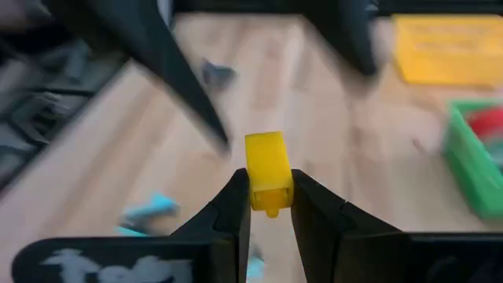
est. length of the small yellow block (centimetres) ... 3.6
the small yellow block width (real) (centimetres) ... 1.6
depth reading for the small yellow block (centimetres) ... 10.4
